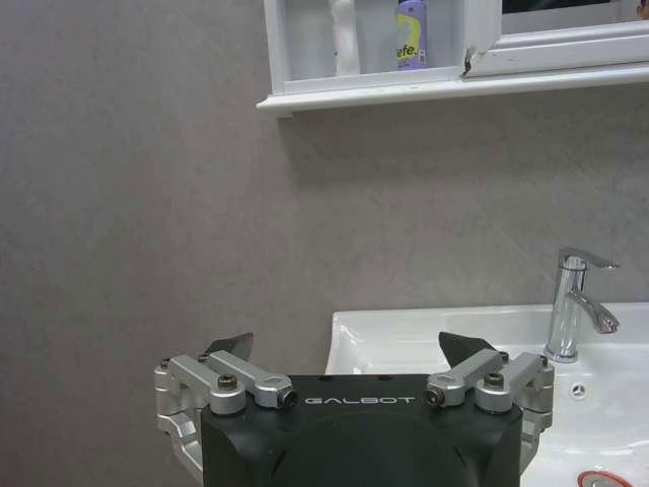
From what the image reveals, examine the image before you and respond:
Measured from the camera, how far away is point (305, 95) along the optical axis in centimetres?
57.8

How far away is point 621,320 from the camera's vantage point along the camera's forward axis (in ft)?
2.31

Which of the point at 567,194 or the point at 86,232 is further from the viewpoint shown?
the point at 86,232

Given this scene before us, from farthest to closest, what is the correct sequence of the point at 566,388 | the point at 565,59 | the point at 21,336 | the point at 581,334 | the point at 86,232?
the point at 21,336, the point at 86,232, the point at 581,334, the point at 566,388, the point at 565,59

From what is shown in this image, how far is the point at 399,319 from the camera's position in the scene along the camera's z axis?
2.458ft

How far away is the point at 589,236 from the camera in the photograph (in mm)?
701

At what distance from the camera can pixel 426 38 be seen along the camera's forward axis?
58.5 cm

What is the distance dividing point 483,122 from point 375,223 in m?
0.25

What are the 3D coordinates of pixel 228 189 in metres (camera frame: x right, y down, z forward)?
(-0.182, -0.111, 0.747)

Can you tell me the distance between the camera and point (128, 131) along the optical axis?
740 millimetres

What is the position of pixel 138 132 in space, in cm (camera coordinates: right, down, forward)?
(-35.0, -21.6, 73.9)

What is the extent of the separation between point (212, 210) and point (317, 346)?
33.9 centimetres

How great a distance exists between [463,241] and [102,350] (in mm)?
786

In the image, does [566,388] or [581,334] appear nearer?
[566,388]

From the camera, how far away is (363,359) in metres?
0.71

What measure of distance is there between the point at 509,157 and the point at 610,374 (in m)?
0.39

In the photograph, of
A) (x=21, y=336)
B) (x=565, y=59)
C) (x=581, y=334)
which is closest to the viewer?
(x=565, y=59)

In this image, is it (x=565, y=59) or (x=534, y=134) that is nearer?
(x=565, y=59)

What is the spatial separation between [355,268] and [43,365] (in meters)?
0.74

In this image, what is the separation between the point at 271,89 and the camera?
69.8 centimetres

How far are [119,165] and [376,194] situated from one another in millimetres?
492

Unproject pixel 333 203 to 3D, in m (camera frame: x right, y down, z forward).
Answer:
(0.012, -0.082, 0.731)

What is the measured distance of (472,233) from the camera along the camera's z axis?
0.72m
